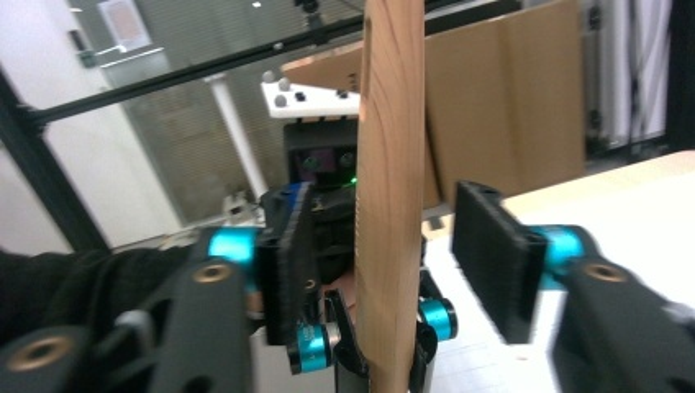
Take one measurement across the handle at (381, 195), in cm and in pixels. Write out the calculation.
Physical size ~ 1.7 cm
Endpoints: (355, 195), (423, 197)
Size in pixels = sqrt((423 - 355)**2 + (197 - 195)**2) = 68 px
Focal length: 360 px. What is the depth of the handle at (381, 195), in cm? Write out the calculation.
Distance = focal length * physical size / size in pixels = 360 * 1.7 / 68 = 9.0 cm
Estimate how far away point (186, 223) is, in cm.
267.3
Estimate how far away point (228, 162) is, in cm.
253.7
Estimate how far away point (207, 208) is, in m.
2.651
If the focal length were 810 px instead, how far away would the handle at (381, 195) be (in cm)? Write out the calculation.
Distance = focal length * physical size / size in pixels = 810 * 1.7 / 68 = 20.2 cm
